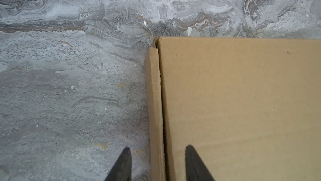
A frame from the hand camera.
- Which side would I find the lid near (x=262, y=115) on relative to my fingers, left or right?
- Right
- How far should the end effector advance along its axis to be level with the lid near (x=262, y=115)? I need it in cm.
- Roughly 5.9 centimetres
